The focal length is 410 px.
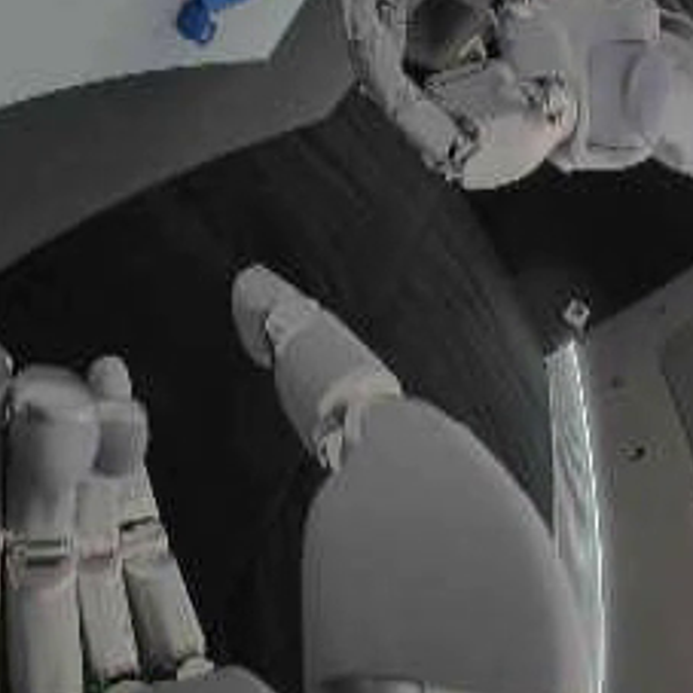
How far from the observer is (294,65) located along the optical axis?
1.565 feet

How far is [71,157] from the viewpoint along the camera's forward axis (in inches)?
9.39

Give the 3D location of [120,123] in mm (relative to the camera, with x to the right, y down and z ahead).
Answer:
(-159, -144, 267)

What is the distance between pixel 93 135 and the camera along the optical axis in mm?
246

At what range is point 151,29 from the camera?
0.686 feet

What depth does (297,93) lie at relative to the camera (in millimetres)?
567

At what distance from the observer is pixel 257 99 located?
18.48 inches

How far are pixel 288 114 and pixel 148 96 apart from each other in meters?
0.367

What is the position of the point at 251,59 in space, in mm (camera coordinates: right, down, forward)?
(-78, -230, 372)

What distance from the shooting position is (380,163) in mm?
1807

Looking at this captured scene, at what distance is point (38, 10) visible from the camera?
128 millimetres

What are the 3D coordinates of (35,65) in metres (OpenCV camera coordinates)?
(-0.140, -0.121, 0.148)

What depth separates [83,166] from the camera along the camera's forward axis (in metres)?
0.259

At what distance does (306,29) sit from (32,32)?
1.121ft
